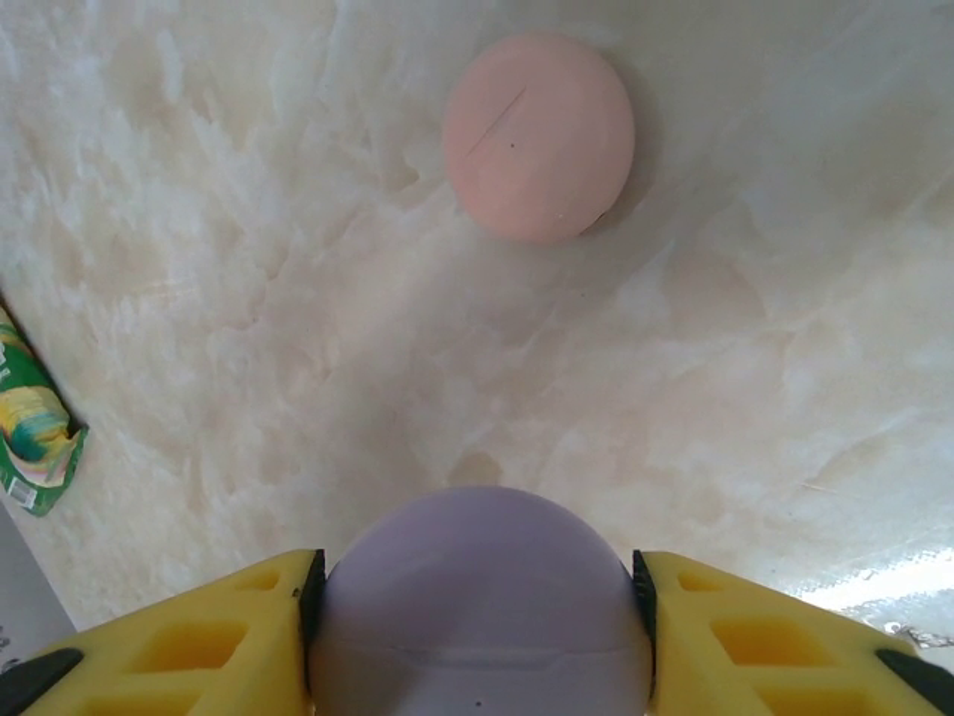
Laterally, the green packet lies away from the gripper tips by 28.1 cm left.
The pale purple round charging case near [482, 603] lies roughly 1.8 cm from the fingertips.
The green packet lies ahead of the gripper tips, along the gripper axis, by 24.5 cm.
